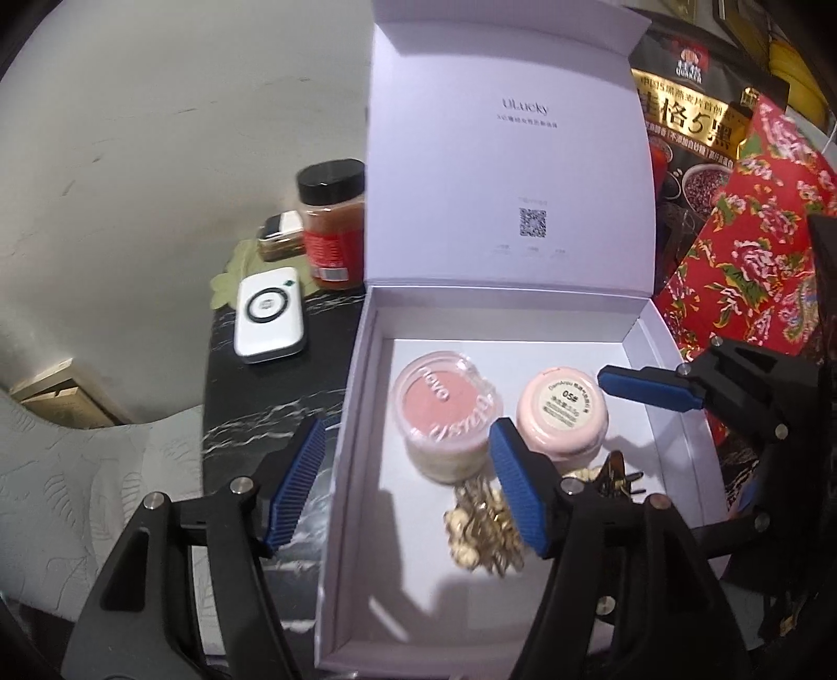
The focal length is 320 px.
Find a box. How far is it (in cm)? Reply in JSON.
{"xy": [510, 194], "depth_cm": 19.2}
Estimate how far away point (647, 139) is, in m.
0.168
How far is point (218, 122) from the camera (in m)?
0.249
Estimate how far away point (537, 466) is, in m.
0.084
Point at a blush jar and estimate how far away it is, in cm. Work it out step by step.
Position in the image: (445, 407)
Opposite edges: (401, 433), (499, 397)
Apparent size = sqrt((499 - 401)^2 + (433 - 397)^2) = 104 px
True size ≈ 5.1 cm
Depth = focal length * true size / apparent size = 320 * 5.1 / 104 = 15.7 cm
